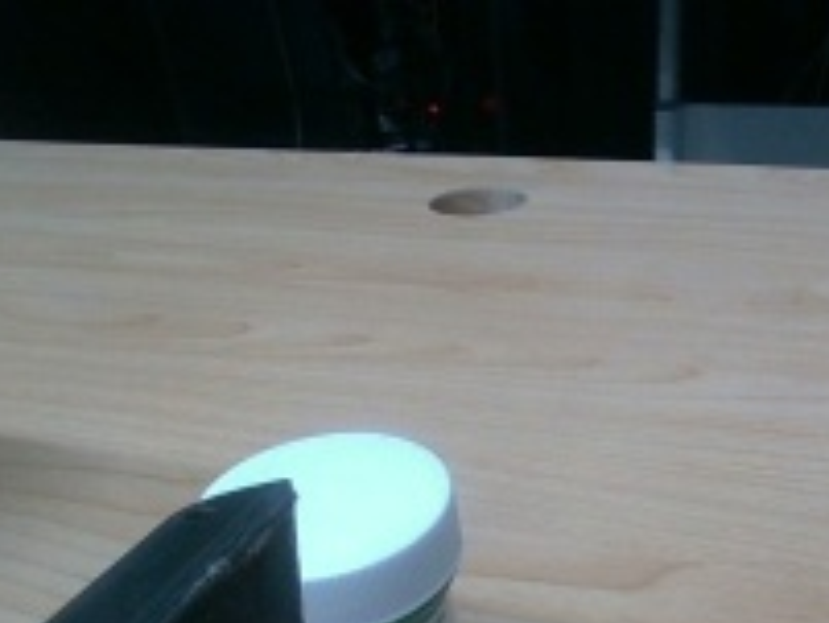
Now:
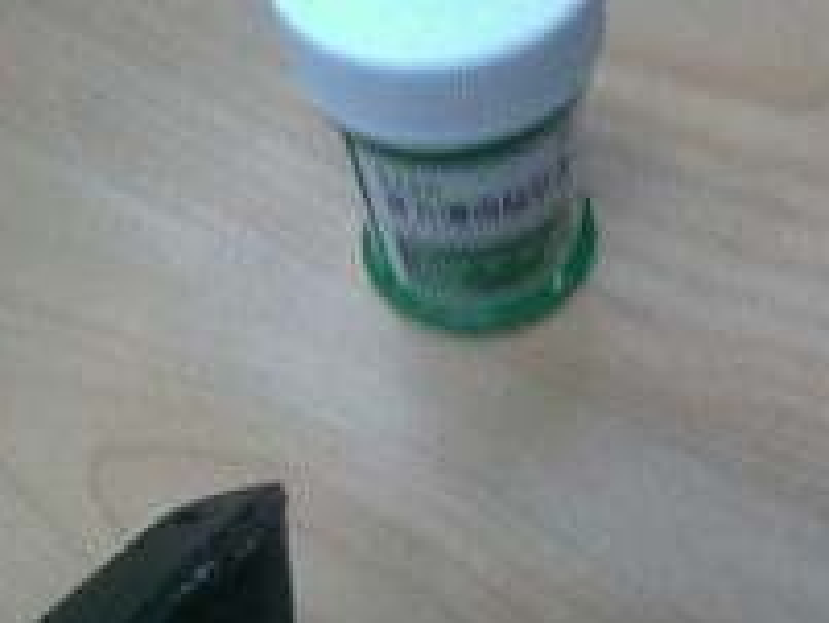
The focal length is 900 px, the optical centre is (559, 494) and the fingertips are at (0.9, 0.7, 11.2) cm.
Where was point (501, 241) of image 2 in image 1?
out of view
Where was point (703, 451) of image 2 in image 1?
out of view
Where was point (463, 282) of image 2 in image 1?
out of view
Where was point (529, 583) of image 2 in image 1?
out of view
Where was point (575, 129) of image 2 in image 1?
out of view
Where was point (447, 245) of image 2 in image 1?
out of view
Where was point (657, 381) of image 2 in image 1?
out of view
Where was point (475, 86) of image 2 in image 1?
[361, 586]
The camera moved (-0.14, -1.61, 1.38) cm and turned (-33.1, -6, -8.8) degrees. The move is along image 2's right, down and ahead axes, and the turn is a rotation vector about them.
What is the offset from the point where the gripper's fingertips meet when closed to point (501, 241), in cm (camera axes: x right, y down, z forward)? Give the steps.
Same point in image 1: out of view, so can't triangulate
Depth by eye ≈ 12.8 cm
Right of the camera = (x - centre x) * depth / focal length = (501 - 559) * 12.8 / 900 = -0.8 cm
Down from the camera = (y - centre y) * depth / focal length = (241 - 494) * 12.8 / 900 = -3.6 cm
From the fingertips = (right, down, depth) - fingertips = (-0.8, -3.6, 12.8) - (0.9, 0.7, 11.2) = (-1.7, -4.3, 1.6) cm
Is that point where the fingertips would close? no
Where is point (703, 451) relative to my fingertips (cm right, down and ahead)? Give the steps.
Same point in image 1: out of view, so can't triangulate
Depth by eye ≈ 13.8 cm
Right of the camera = (x - centre x) * depth / focal length = (703 - 559) * 13.8 / 900 = 2.2 cm
Down from the camera = (y - centre y) * depth / focal length = (451 - 494) * 13.8 / 900 = -0.7 cm
From the fingertips = (right, down, depth) - fingertips = (2.2, -0.7, 13.8) - (0.9, 0.7, 11.2) = (1.3, -1.4, 2.6) cm
Is that point where the fingertips would close? no
